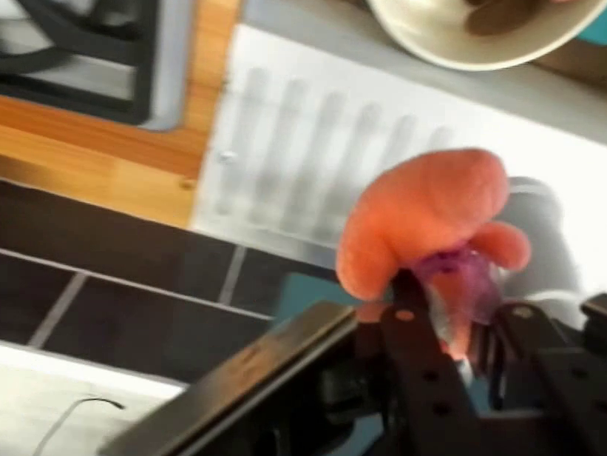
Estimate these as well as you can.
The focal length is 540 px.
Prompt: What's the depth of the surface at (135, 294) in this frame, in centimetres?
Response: 26.9 cm or so.

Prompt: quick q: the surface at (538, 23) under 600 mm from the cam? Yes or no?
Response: yes

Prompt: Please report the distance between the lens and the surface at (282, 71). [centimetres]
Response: I'd estimate 24.6 cm.

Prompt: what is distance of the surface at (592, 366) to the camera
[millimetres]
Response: Looks like 94 mm.

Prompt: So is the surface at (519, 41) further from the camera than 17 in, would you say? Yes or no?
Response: no

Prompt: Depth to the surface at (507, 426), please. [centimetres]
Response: 8.9 cm.

